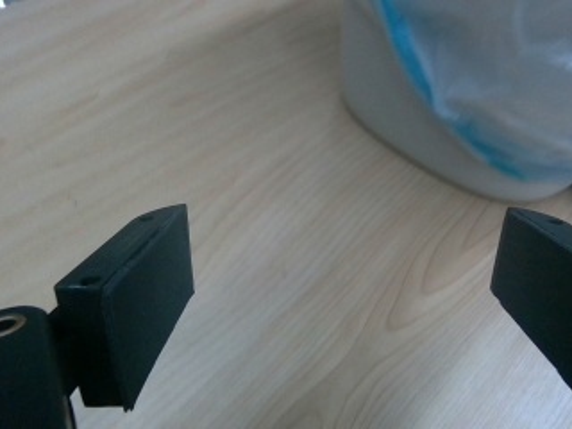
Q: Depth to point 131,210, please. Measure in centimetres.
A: The distance between the lens and point 131,210 is 25.0 cm.
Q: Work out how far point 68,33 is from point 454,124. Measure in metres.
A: Point 454,124 lies at a distance from point 68,33 of about 0.359 m.
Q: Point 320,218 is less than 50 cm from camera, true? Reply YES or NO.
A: YES
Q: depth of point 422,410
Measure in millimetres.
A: In camera coordinates, point 422,410 has a depth of 176 mm.
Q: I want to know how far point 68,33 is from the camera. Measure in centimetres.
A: Point 68,33 is at a depth of 36.9 cm.
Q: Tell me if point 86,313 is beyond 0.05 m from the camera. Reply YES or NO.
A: YES
